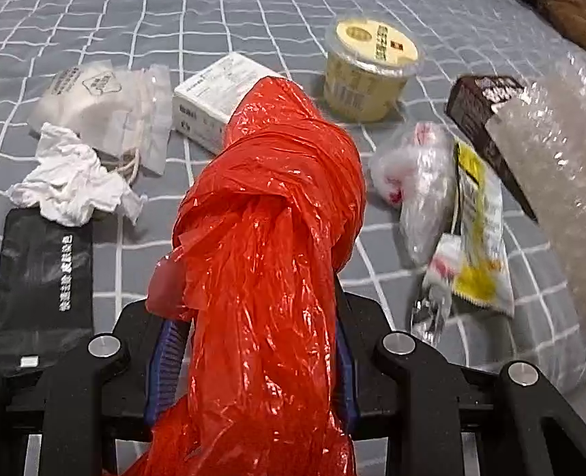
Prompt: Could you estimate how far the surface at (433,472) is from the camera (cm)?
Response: approx. 5.3 centimeters

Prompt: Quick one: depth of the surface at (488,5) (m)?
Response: approx. 0.691 meters

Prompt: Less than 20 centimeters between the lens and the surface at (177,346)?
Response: yes

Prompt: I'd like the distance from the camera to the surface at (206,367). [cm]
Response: approx. 7.2 centimeters

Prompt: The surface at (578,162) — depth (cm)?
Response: approx. 16.0 centimeters

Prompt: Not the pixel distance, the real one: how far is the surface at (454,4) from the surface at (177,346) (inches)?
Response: approx. 30.3 inches

